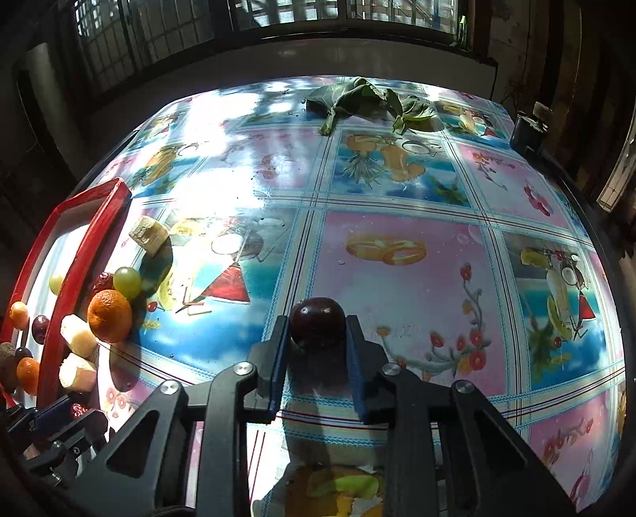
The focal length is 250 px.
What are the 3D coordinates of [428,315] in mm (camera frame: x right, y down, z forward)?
(65, 31, 127)

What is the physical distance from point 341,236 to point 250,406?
4.83 inches

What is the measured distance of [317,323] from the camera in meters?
0.11

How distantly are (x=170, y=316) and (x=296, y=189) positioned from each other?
0.451ft

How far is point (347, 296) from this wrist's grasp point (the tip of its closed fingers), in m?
0.03

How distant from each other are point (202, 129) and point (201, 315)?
0.32 meters

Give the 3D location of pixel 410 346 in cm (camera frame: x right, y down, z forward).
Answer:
(5.1, 4.5, 11.9)

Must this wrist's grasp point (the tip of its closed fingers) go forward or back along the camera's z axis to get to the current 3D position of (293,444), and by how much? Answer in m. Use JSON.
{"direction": "back", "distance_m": 0.035}

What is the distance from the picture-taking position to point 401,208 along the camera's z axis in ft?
0.58

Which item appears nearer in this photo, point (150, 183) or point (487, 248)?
point (487, 248)

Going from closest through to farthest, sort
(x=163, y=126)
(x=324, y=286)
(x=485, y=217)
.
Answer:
(x=324, y=286) → (x=485, y=217) → (x=163, y=126)

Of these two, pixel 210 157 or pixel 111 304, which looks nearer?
pixel 111 304

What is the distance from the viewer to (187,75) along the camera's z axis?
0.88 m

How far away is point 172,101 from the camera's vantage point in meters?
0.99

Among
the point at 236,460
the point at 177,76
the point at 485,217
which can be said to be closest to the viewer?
the point at 236,460

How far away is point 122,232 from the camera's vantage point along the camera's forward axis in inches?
7.62

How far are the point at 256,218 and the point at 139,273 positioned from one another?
10.8 cm

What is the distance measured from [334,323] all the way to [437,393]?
0.06 meters

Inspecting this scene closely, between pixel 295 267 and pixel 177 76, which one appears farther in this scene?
pixel 177 76

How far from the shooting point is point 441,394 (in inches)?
2.62

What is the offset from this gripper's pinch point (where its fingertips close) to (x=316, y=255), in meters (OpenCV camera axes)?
(0.000, -0.040, 0.028)

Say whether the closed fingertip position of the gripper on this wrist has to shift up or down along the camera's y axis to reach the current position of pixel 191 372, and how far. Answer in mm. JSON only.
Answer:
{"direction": "down", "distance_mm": 26}

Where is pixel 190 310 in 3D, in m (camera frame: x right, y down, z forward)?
(-0.080, 0.031, 0.140)

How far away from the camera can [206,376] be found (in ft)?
0.38

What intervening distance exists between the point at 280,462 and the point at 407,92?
0.48 metres

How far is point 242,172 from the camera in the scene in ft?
0.72

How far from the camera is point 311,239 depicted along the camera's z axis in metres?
0.17
